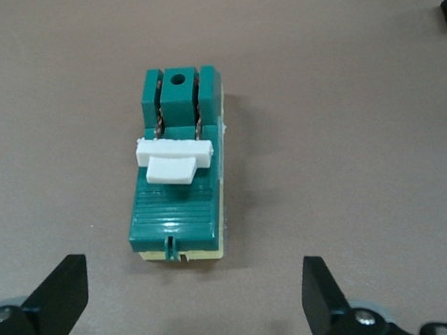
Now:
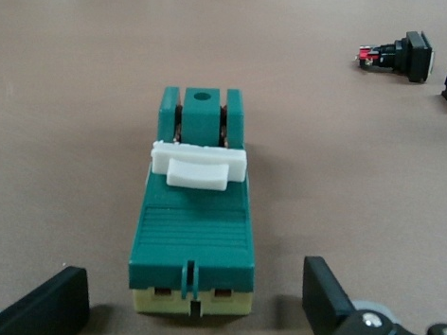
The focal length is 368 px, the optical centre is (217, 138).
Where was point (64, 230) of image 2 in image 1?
[88, 196]
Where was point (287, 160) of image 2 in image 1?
[267, 110]
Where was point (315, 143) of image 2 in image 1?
[296, 87]
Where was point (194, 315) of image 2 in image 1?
[183, 261]
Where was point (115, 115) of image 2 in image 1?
[116, 74]
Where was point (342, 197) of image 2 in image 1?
[310, 147]
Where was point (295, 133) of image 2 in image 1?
[279, 77]
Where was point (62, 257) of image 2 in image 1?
[89, 220]
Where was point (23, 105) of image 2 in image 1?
[36, 70]
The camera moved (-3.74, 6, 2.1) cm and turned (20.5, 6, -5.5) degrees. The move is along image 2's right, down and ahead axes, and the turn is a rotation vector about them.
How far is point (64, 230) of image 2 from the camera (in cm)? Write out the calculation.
Same point in image 1: (88, 196)
Lens distortion: small
Without the rotation = (88, 196) rotated by (-20.5, -6, 5.5) degrees = (9, 335)
Shift in y = 335 - 230 = 105 px
Pixels from centre = 335 - 138 = 197 px
Depth = (focal length * move down - pixels from centre * move ahead) / shift = (368 * 6 - 197 * 2.1) / 105 = (2208 - 413.7) / 105 = 1794.3 / 105 = 17.1 cm
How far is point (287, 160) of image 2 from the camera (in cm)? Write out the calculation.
Same point in image 1: (267, 110)
Lens distortion: small
Without the rotation = (267, 110) rotated by (-20.5, -6, 5.5) degrees = (225, 247)
Shift in y = 247 - 160 = 87 px
Pixels from centre = 247 - 138 = 109 px
Depth = (focal length * move down - pixels from centre * move ahead) / shift = (368 * 6 - 109 * 2.1) / 87 = (2208 - 228.9) / 87 = 1979.1 / 87 = 22.7 cm
